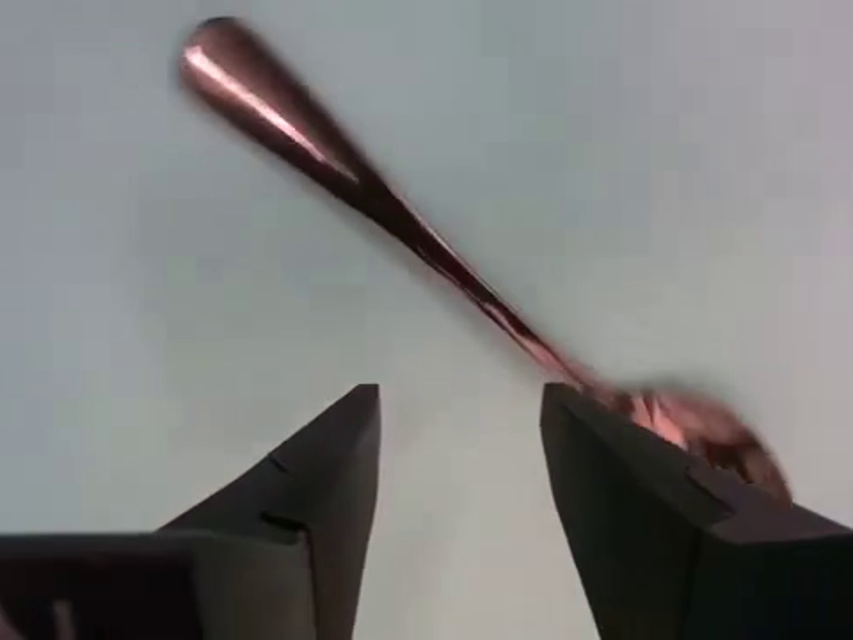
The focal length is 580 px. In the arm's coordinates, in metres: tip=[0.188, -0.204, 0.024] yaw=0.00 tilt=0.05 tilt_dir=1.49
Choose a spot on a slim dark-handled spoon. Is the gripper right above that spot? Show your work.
Slim dark-handled spoon: at (459, 283)
Going straight down, the gripper lands at: (465, 356)
Gap right in the image ~ -0.002 m
Gap up in the image ~ 0.018 m
Image right, in the arm's axes = (cos(yaw), sin(yaw)) = (cos(0.00), sin(0.00)) = (1.000, 0.000)
Image up, in the arm's axes = (-sin(yaw), cos(yaw)) = (0.000, 1.000)
Move = gap right * image right + gap up * image up = -0.002 * (1.000, 0.000) + 0.018 * (0.000, 1.000) = (-0.002, 0.018) m
Goal = tip + move = (0.188, -0.204) + (-0.002, 0.018) = (0.186, -0.186) m
Distance to move = sqrt((-0.002)**2 + 0.018**2) = 0.018 m
Lined up (within 0.02 m)? 0.018 < 0.02, so yes
